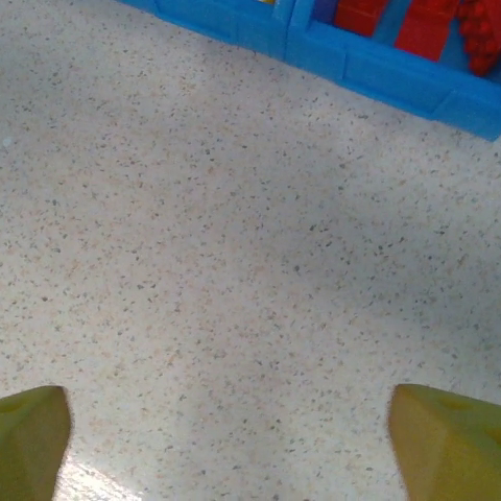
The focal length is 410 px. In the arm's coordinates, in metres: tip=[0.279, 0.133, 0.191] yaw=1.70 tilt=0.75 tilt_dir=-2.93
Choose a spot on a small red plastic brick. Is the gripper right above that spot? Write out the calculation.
Small red plastic brick: at (491, 28)
Where the gripper would land: (249, 387)
Error right in the picture ≈ 0.171 m
Error up in the picture ≈ 0.233 m
Picture right, in the arm's axes = (cos(yaw), sin(yaw)) = (cos(1.70), sin(1.70)) = (-0.129, 0.992)
Picture up, in the arm's axes = (-sin(yaw), cos(yaw)) = (-0.992, -0.129)
Move = error right * picture right + error up * picture up = 0.171 * (-0.129, 0.992) + 0.233 * (-0.992, -0.129) = (-0.253, 0.140) m
New position = tip + move = (0.279, 0.133) + (-0.253, 0.140) = (0.026, 0.273) m
Length of the move = sqrt((-0.253)^2 + 0.140^2) = 0.289 m
Lined up (within 0.02 m)? 0.289 >= 0.02, so no
